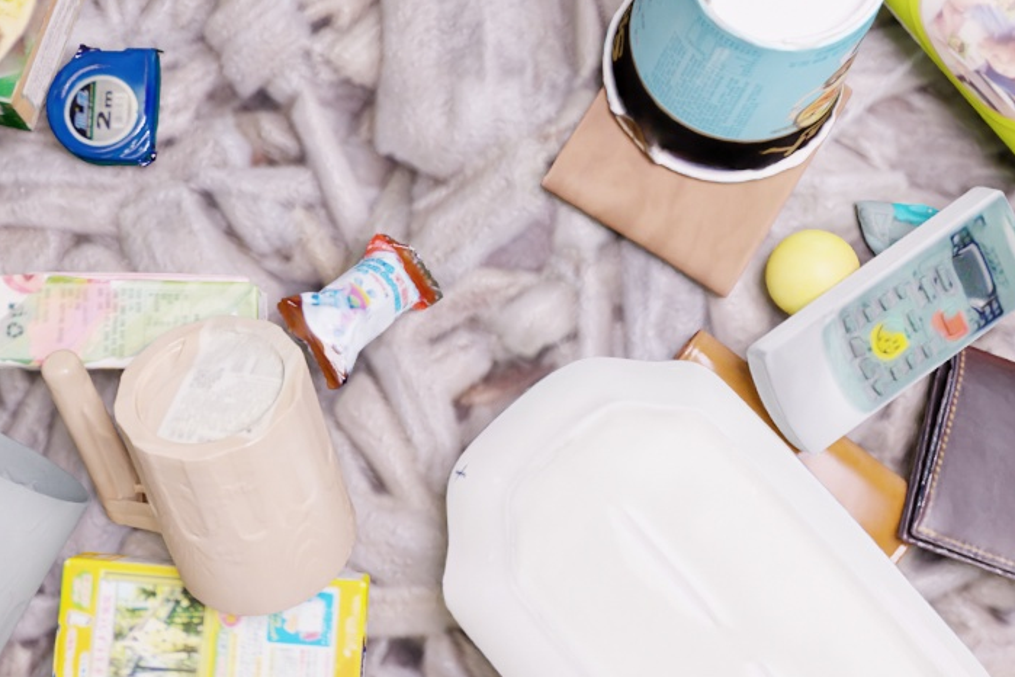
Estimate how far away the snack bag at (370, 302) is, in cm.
59.0
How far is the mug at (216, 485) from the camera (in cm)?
57.0
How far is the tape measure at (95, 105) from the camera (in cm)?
63.5
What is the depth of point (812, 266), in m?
0.58
